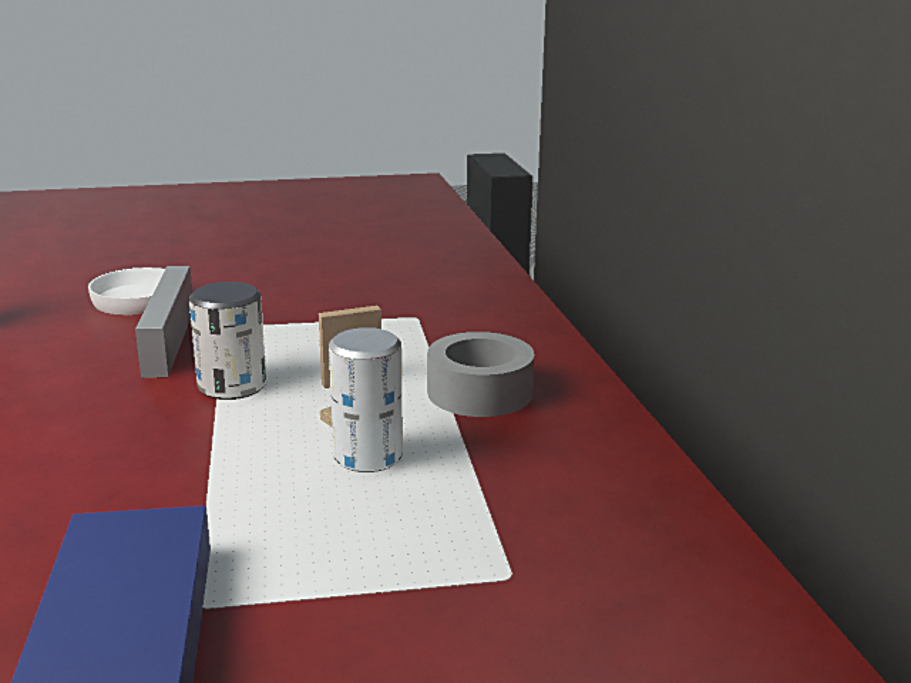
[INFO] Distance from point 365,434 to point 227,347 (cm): 22
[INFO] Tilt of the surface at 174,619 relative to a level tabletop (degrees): 0
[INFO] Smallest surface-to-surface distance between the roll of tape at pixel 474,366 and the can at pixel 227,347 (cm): 18
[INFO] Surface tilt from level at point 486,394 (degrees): 90
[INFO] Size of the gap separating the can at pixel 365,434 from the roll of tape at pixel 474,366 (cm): 9
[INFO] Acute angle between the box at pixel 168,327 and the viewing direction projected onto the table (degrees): 6
